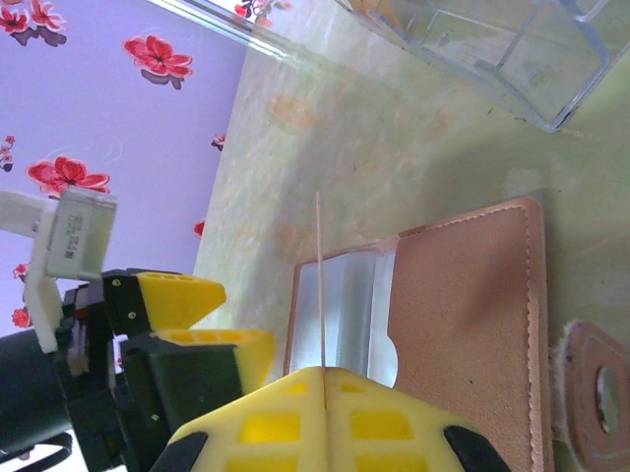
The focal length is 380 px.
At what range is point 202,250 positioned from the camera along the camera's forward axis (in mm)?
604

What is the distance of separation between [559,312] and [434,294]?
0.040 m

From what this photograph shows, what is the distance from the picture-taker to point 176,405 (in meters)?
0.162

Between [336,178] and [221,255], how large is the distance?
271 millimetres

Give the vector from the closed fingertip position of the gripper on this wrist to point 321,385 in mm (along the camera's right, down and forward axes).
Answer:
(-1, -5, -13)

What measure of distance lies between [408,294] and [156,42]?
758mm

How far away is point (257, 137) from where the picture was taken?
0.454m

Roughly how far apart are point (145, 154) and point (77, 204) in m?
0.570

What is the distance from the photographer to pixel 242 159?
0.499 meters

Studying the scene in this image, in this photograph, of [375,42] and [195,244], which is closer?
[375,42]

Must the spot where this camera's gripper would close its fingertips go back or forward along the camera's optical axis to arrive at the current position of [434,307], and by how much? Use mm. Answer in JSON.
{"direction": "forward", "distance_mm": 38}

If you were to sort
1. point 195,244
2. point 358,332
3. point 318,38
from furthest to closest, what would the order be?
point 195,244
point 318,38
point 358,332

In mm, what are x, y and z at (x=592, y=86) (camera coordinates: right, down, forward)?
(77, -42, 107)

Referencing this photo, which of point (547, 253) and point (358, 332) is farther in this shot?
point (358, 332)

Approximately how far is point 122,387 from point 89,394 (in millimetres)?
16

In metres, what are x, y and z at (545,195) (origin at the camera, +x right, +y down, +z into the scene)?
(0.067, -0.012, 0.111)

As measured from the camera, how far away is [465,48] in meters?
0.159

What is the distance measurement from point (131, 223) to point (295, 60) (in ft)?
1.474

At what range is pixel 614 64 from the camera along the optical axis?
0.103 meters

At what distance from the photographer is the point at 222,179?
1.932ft

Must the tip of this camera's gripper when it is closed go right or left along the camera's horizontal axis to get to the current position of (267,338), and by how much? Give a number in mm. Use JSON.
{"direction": "left", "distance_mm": 28}

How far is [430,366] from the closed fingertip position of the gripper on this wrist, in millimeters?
49

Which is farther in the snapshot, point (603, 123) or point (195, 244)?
point (195, 244)

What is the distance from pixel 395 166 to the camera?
185 millimetres

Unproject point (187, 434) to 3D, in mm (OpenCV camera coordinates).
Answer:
(-22, 33, 64)

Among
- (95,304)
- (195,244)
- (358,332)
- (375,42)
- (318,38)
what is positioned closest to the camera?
(358,332)

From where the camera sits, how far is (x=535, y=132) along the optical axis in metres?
0.119
